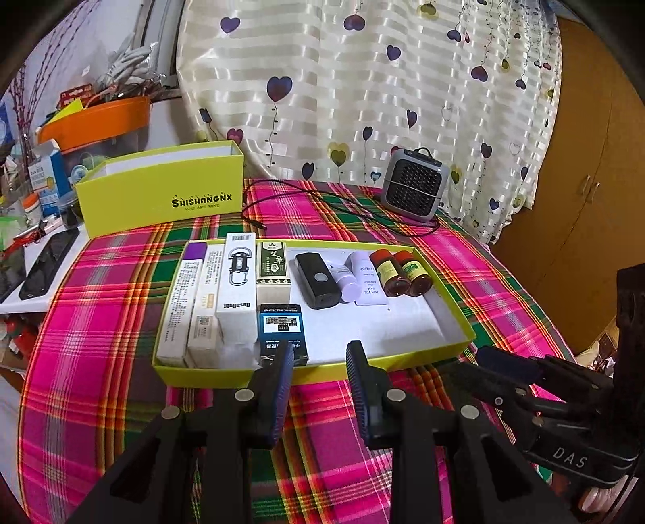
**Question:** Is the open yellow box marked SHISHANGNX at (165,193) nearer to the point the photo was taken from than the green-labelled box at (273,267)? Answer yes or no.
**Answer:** no

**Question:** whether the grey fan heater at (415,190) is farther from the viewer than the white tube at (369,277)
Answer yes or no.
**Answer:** yes

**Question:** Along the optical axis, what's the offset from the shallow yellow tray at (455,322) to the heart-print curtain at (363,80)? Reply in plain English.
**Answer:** Roughly 24.9 centimeters.

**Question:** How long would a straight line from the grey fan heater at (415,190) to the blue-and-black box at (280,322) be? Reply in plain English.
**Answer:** I'd say 38.1 centimeters.

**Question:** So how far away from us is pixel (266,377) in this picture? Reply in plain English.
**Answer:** About 9.2 centimeters.

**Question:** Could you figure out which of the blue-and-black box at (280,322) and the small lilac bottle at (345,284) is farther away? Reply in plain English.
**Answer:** That would be the small lilac bottle.

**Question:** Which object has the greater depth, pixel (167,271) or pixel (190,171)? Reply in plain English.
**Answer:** The more distant is pixel (190,171).

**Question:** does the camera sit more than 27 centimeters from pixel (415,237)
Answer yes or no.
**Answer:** yes

